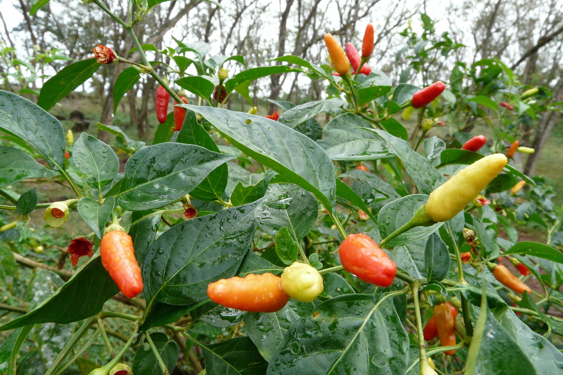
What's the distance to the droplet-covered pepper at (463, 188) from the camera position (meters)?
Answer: The depth is 0.132 meters.
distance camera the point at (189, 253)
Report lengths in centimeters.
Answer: Around 17.3 centimeters.
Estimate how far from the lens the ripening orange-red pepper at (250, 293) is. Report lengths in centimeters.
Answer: 13.2 centimeters, roughly.
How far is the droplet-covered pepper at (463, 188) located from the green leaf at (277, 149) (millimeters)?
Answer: Around 76 millimeters, point to point.
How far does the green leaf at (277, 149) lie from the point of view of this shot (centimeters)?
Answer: The camera is 16.4 centimeters from the green leaf at (277, 149).
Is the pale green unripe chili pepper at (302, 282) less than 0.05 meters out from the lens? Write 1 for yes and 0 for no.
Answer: 0
